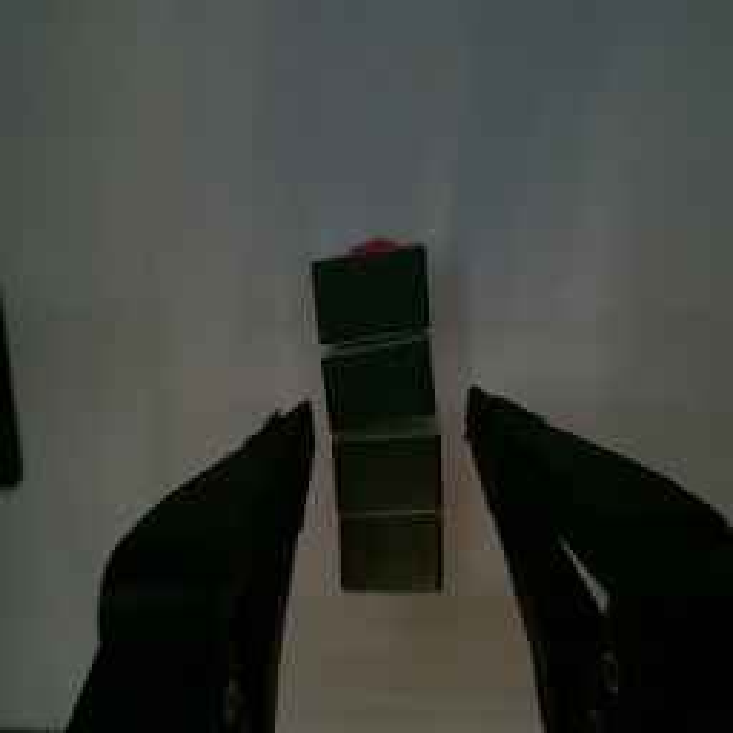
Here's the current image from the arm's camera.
the surface at (536, 170) range from camera (centimetres) = 19.6
straight-line distance the surface at (637, 393) to the surface at (496, 456) (centimetres) = 12.1
the surface at (41, 631) camera distance (centimetres) = 25.3
the surface at (170, 187) depth estimate (centimetres) = 21.2
the surface at (637, 393) depth value (centimetres) = 20.5
closer: the surface at (181, 599) or the surface at (496, 456) = surface at (181, 599)
depth at the surface at (136, 408) (centimetres) = 23.0
